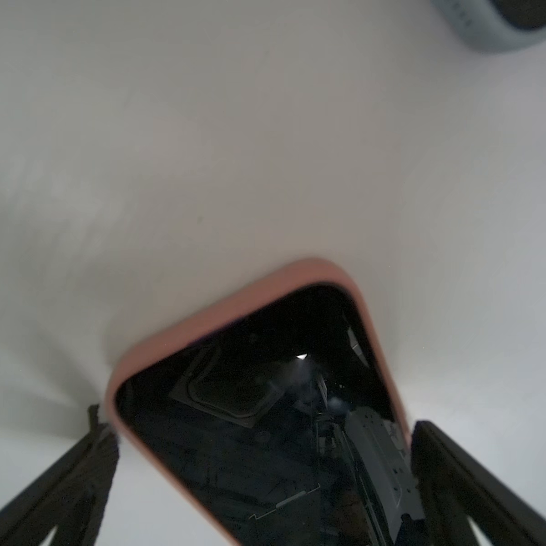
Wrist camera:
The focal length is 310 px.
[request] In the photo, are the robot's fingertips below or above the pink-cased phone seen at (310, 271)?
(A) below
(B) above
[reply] A
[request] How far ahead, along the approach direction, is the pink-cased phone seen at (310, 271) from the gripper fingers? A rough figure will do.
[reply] 1 centimeter.
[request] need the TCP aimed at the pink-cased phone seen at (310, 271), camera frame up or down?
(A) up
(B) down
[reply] A
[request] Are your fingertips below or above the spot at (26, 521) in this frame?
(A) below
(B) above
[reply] B
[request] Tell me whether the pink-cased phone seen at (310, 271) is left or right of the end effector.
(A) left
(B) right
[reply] B
